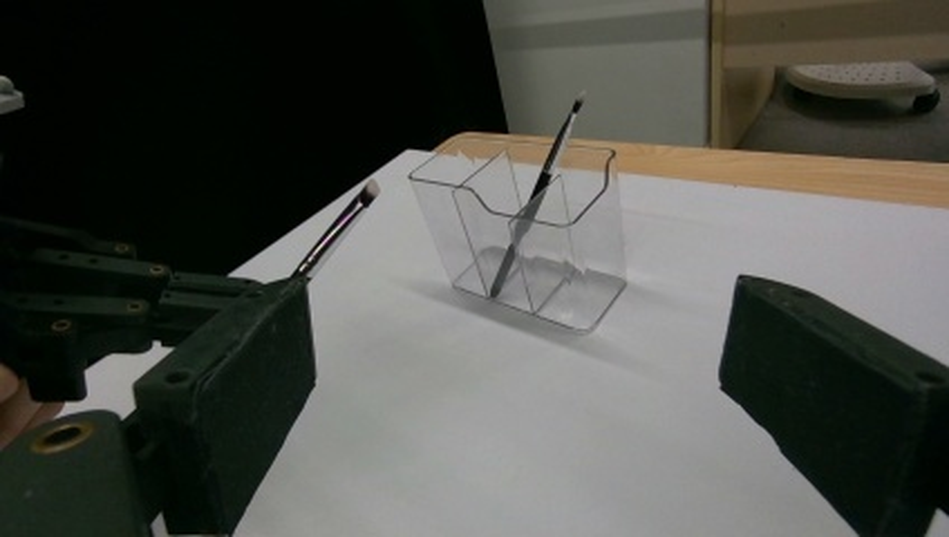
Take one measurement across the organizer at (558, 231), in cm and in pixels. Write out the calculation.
Real span ≈ 13.4 cm
Edges: (429, 227), (623, 242)
Apparent span = √((623 - 429)² + (242 - 227)²) = 195 px
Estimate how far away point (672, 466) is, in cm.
23.3
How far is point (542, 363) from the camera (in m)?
0.304
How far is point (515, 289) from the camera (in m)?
0.333
